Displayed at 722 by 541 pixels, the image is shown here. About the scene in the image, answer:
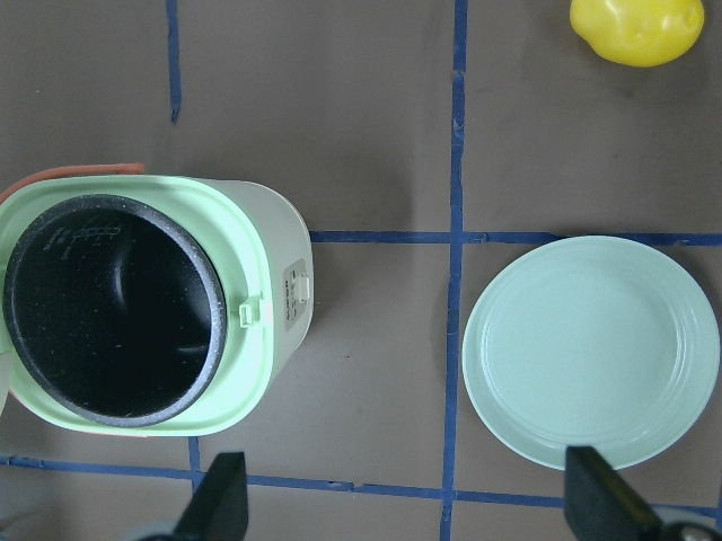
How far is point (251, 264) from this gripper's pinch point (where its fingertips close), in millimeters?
176

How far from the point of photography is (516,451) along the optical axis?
1.470 feet

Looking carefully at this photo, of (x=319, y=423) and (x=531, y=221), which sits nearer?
(x=531, y=221)

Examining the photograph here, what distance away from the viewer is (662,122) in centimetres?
41.1

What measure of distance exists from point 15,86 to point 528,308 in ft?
1.646

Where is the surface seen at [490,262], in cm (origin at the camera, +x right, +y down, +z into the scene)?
(10.8, -0.7, 44.8)

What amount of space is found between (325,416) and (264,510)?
0.393 feet

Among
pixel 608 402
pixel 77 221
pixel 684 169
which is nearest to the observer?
pixel 77 221

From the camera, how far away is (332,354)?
48.0cm

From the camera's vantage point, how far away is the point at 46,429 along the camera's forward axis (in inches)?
21.06

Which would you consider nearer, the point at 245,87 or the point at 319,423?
the point at 245,87

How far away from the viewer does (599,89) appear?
1.357ft

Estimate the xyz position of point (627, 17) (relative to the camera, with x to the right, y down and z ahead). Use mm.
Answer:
(184, -177, 364)

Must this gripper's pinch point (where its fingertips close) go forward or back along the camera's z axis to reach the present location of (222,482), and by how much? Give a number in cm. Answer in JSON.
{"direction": "back", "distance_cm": 3.4}

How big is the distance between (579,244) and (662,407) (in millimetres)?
159

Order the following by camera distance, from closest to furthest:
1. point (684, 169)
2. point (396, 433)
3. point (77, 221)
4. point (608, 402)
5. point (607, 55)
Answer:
point (77, 221) < point (607, 55) < point (684, 169) < point (608, 402) < point (396, 433)

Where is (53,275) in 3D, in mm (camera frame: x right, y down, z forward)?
(-204, 3, 344)

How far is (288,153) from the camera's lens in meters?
0.455

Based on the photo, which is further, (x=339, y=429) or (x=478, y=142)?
(x=339, y=429)

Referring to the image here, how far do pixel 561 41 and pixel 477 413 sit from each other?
0.319m

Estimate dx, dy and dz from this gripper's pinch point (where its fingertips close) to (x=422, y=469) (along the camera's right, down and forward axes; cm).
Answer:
(4.3, 12.7, 32.7)

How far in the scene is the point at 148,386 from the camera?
363 mm

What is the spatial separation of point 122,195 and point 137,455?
32.9cm

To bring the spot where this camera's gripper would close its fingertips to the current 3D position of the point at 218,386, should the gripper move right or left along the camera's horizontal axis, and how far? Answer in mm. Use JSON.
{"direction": "left", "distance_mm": 101}

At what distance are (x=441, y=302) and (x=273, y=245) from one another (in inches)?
7.39

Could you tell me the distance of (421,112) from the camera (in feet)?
1.427

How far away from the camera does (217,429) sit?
12.85 inches
